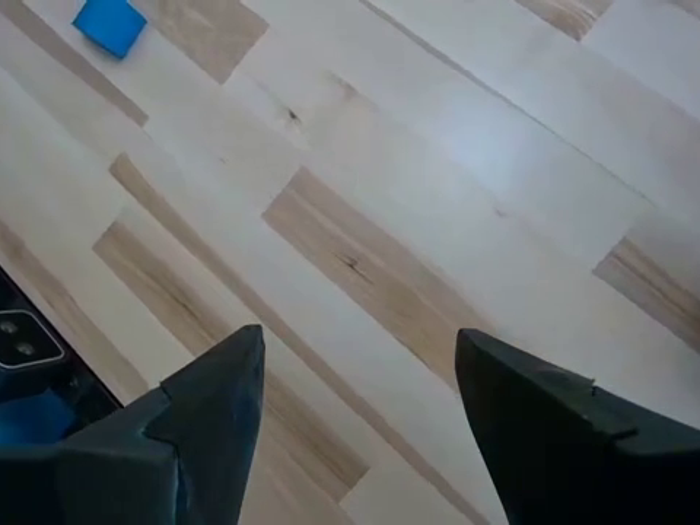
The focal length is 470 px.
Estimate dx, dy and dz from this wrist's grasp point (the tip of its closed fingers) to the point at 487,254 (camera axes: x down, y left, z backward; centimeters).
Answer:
(-2.3, -6.7, -14.0)

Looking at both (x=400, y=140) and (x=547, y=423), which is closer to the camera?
(x=547, y=423)

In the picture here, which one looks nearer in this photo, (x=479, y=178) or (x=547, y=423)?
(x=547, y=423)

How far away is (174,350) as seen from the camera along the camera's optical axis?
10.72 inches

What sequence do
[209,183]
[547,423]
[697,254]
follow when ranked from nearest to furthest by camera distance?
1. [547,423]
2. [697,254]
3. [209,183]

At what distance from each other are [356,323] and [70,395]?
0.596 feet

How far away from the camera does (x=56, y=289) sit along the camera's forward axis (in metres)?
0.288

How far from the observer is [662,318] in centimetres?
23.4

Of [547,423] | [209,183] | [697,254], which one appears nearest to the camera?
[547,423]

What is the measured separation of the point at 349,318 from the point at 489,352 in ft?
0.555

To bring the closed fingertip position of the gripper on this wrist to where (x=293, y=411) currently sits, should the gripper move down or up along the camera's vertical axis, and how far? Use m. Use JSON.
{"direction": "down", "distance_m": 0.063}

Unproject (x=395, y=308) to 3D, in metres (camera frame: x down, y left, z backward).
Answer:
(0.024, -0.024, -0.254)

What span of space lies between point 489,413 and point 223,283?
0.674 feet

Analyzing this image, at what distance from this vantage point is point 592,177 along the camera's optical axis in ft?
0.801

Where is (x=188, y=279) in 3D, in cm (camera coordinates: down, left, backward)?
(1.0, 9.5, -27.4)

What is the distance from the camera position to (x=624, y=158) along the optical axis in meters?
0.243

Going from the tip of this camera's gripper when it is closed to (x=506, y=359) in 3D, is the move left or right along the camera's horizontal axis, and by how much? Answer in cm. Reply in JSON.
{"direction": "right", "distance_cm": 2.5}

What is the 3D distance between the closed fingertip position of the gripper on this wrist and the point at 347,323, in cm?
14.9

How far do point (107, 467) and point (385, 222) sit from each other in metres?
0.224

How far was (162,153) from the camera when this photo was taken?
28.4 centimetres

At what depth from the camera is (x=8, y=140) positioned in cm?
30.2

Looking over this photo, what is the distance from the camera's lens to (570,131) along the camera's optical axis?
0.813ft

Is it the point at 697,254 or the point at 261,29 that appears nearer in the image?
the point at 697,254

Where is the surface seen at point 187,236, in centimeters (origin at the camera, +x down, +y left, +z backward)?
(-1.5, 9.7, -27.7)

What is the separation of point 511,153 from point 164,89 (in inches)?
8.19

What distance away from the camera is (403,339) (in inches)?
9.95

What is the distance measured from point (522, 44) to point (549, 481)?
0.794 feet
